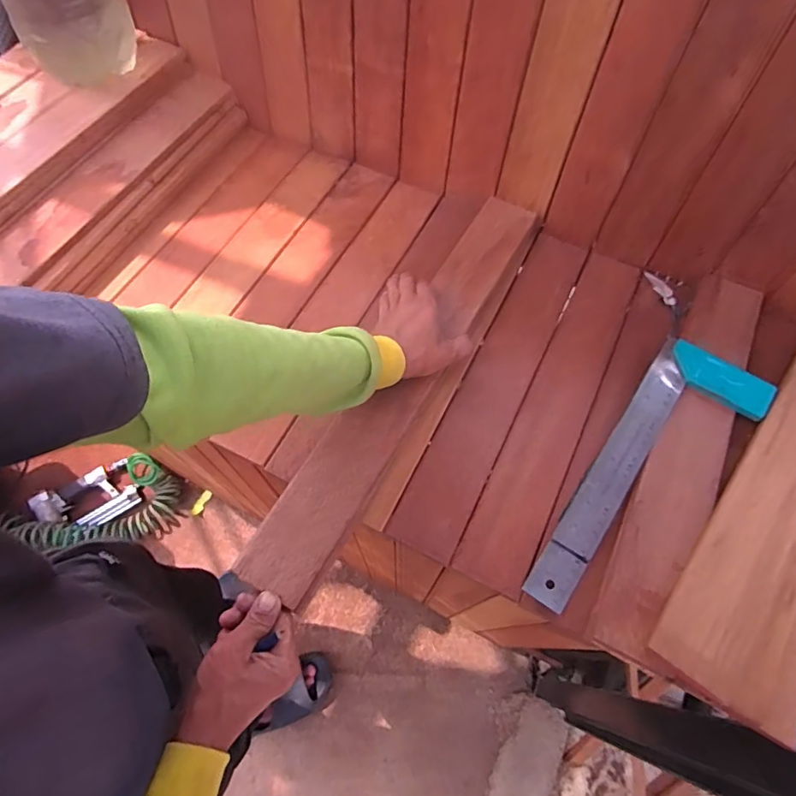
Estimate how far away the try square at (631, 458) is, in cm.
47.1
